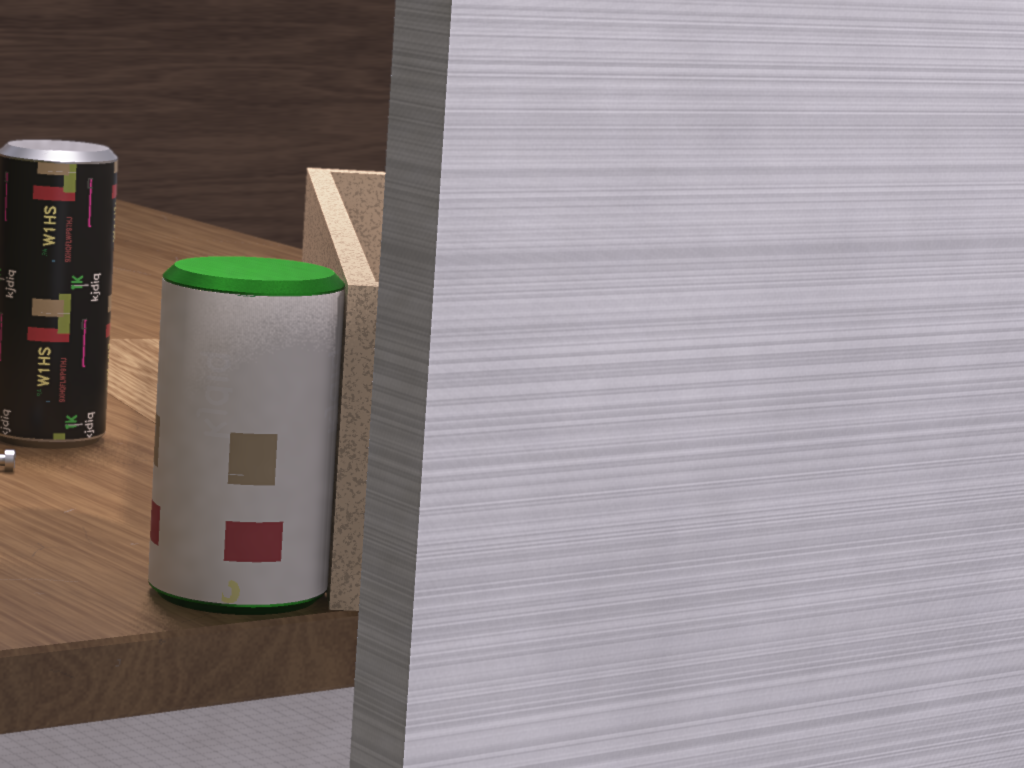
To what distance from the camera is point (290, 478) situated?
41.38 inches

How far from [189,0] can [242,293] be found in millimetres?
3836

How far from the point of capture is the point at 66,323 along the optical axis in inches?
51.44

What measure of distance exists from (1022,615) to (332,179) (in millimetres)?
705

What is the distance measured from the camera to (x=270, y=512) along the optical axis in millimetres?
1050

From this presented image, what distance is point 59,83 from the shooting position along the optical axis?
465.3 cm

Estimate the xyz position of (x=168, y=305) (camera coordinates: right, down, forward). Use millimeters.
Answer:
(-123, -28, 1051)

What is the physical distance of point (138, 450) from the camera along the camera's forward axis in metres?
1.33

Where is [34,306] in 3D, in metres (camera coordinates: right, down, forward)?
(-0.212, -0.034, 1.303)

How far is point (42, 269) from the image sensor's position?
1300 mm

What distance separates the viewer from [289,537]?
3.463 feet

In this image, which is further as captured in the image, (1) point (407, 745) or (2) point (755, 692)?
(2) point (755, 692)

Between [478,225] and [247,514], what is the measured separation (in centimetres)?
45.8

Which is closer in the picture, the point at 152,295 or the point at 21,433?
the point at 21,433

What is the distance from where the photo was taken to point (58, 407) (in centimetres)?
131.2

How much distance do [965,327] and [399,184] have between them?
15.9 cm

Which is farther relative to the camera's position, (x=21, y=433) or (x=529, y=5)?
(x=21, y=433)
